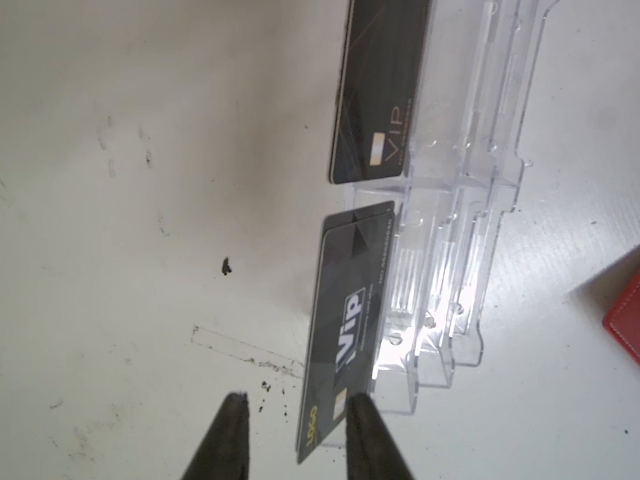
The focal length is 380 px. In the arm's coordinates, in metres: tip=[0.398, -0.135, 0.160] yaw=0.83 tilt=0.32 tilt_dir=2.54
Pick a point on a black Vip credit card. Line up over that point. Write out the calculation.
Black Vip credit card: at (344, 330)
Going straight down, the gripper lands at: (304, 343)
Offset right in the image ≈ 0.014 m
Offset up in the image ≈ -0.002 m
Image right, in the arm's axes = (cos(yaw), sin(yaw)) = (cos(0.83), sin(0.83)) = (0.675, 0.738)
Image up, in the arm's axes = (-sin(yaw), cos(yaw)) = (-0.738, 0.675)
Move = offset right * image right + offset up * image up = 0.014 * (0.675, 0.738) + (-0.002) * (-0.738, 0.675) = (0.011, 0.009) m
Goal = tip + move = (0.398, -0.135) + (0.011, 0.009) = (0.409, -0.126) m
Distance to move = sqrt(0.011^2 + 0.009^2) = 0.014 m
Lined up already (within 0.02 m)? 0.014 < 0.02, so yes
